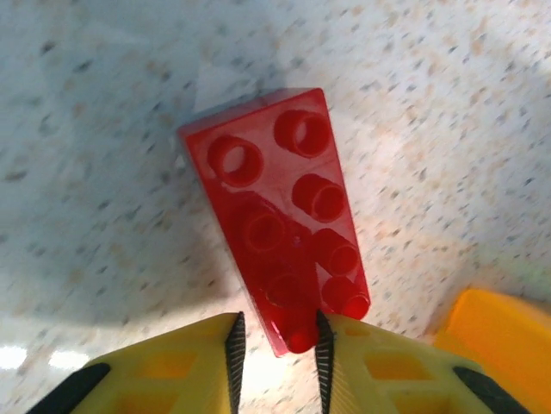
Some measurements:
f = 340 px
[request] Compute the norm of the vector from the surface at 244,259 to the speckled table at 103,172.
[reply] 39 millimeters
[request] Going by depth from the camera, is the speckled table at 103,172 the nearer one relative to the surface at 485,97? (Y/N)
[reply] Y
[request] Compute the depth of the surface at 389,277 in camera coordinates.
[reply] 124 millimeters
